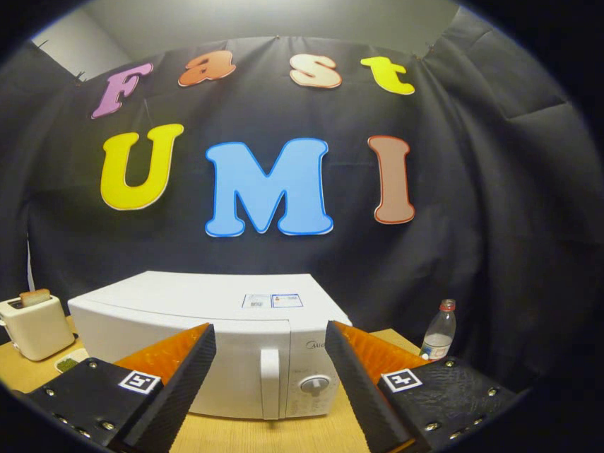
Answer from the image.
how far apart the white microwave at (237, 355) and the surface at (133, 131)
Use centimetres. 80.9 cm
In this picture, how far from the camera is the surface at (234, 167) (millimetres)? 599 mm
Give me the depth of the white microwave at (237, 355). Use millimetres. 205 mm
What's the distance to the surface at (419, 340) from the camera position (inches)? 23.9 in
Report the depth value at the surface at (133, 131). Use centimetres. 56.4 cm
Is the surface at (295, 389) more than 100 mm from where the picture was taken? Yes
